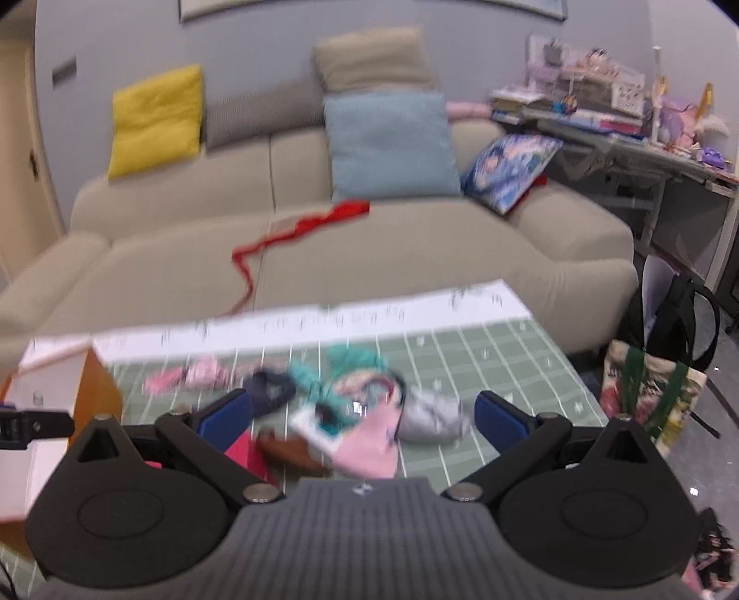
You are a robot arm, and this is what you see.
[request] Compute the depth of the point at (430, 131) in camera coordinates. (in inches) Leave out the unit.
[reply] 42.3
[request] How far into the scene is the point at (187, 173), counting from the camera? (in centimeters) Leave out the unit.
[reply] 112.4
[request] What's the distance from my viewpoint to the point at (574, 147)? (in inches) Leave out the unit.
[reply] 43.3
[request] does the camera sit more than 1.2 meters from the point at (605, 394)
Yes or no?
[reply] no
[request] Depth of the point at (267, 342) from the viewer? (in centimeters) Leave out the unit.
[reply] 58.1
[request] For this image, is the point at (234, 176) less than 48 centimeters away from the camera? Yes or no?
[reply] no
